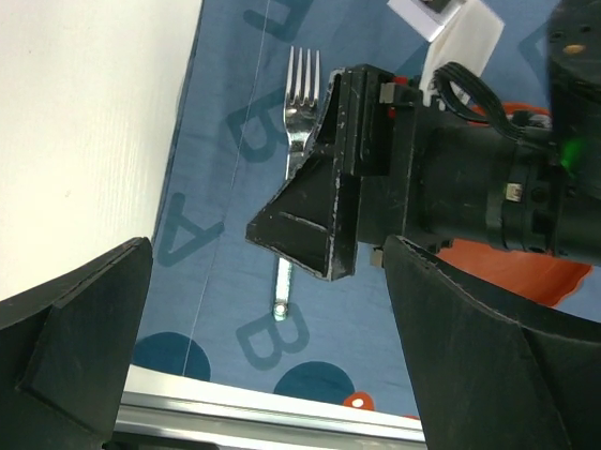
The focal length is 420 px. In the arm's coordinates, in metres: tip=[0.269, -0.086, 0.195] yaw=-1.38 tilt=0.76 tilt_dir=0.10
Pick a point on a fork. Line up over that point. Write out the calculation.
Fork: pixel (302, 91)
Where the gripper would land: (251, 191)
Offset right in the picture ≈ 0.039 m
Offset up in the picture ≈ 0.075 m
Picture right, in the arm's axes = (cos(yaw), sin(yaw)) = (cos(-1.38), sin(-1.38)) = (0.190, -0.982)
Picture up, in the arm's axes = (-sin(yaw), cos(yaw)) = (0.982, 0.190)
Move = offset right × picture right + offset up × picture up = 0.039 × (0.190, -0.982) + 0.075 × (0.982, 0.190) = (0.081, -0.024) m
Goal = tip + move = (0.269, -0.086) + (0.081, -0.024) = (0.350, -0.110) m
Length of the move = √(0.081² + (-0.024)²) = 0.084 m
Already lined up (within 0.02 m)? 0.084 ≥ 0.02, so no
